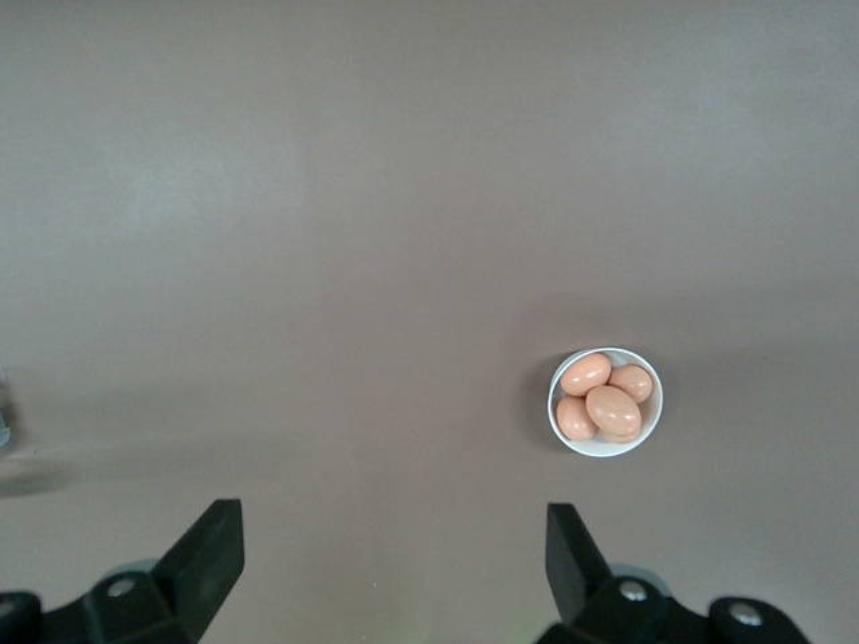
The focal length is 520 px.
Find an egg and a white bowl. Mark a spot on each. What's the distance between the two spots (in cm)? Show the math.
Egg: pixel (588, 372), depth: about 52.2 cm
White bowl: pixel (597, 448), depth: about 53.9 cm
Offset across the image: about 8.3 cm
Depth offset = 53.9 - 52.2 = 1.7 cm
Total distance = sqrt(offset across the image^2 + depth offset^2) = sqrt(8.3^2 + 1.7^2) = 8.5 cm
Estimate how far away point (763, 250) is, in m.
0.543
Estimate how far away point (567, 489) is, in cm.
59.8
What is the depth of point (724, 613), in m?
0.096
